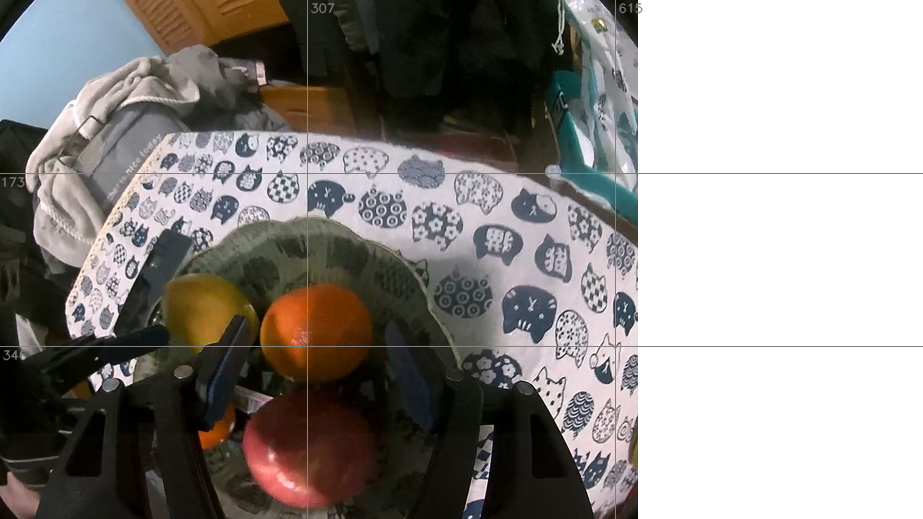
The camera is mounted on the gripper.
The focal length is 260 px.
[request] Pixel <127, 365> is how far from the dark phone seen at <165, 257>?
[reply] 14.2 cm
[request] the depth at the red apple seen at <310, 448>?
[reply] 10.1 cm
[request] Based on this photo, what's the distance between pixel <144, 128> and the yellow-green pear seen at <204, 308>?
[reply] 42.2 cm
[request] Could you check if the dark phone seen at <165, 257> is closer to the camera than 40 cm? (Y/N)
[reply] Y
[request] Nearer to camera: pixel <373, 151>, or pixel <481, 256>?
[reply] Pixel <481, 256>
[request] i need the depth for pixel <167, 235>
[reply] 29.3 cm
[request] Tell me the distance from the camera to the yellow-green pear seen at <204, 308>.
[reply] 16.5 cm
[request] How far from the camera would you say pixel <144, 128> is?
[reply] 36.6 cm
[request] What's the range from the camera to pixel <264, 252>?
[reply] 23.9 cm
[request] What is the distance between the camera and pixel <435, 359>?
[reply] 8.2 cm
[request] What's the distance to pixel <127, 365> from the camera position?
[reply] 22.8 cm
